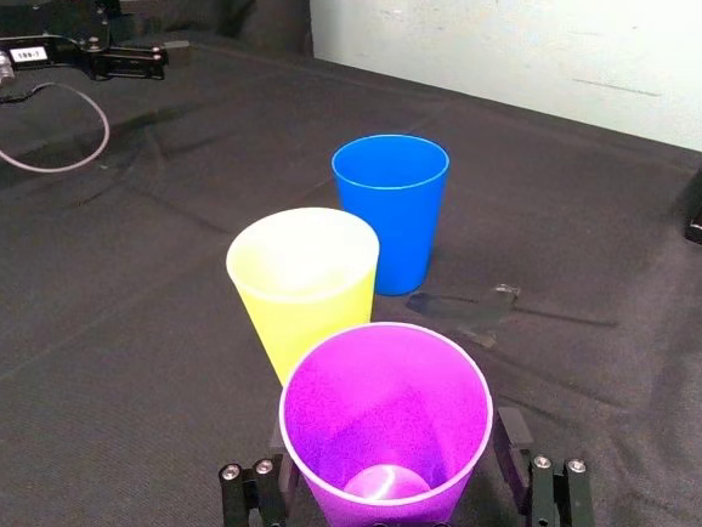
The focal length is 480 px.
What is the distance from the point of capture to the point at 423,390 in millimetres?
175

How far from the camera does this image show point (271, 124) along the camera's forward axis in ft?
1.69

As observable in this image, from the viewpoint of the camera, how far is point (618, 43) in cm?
65.3

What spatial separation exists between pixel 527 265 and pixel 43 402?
0.963 feet

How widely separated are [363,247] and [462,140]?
11.72 inches

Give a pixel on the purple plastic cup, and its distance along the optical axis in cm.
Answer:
[386,426], 18.5 cm

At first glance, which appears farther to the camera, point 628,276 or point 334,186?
point 334,186

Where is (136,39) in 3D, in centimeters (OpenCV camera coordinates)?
(-35.9, -37.6, 81.7)

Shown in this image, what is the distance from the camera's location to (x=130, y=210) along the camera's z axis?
1.291 ft

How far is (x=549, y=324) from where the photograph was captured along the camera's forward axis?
272mm

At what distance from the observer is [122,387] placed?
256 mm

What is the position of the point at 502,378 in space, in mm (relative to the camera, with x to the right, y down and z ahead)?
(79, 60, 246)

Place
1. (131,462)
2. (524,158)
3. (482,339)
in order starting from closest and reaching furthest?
(131,462) → (482,339) → (524,158)

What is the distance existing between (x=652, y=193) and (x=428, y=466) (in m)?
0.31

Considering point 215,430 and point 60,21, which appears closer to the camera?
point 215,430

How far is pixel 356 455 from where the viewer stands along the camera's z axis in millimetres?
189

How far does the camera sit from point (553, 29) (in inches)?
27.76

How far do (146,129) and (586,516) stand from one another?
0.53 meters
